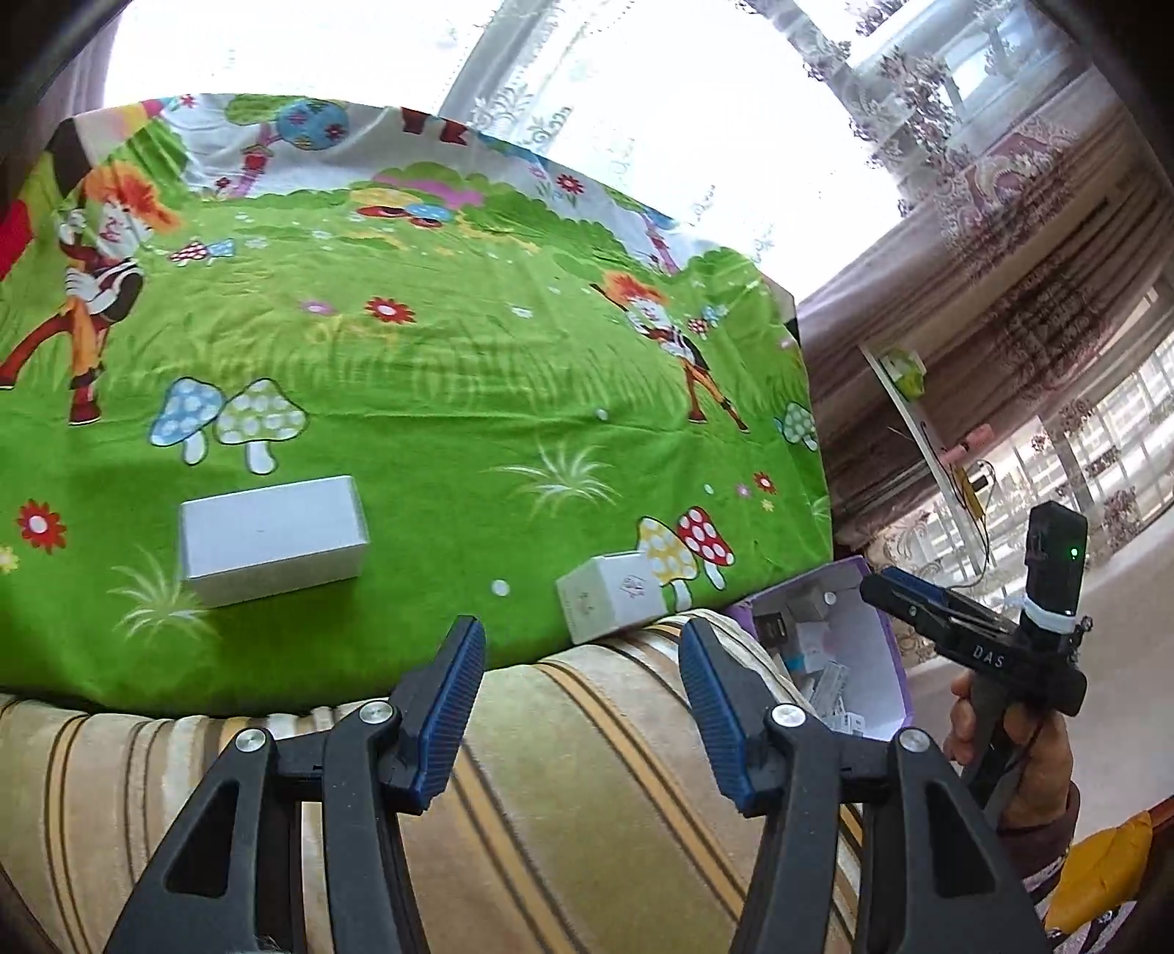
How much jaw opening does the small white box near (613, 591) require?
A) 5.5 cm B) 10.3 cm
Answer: A
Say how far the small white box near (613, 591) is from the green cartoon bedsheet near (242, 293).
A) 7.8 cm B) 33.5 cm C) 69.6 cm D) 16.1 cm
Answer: B
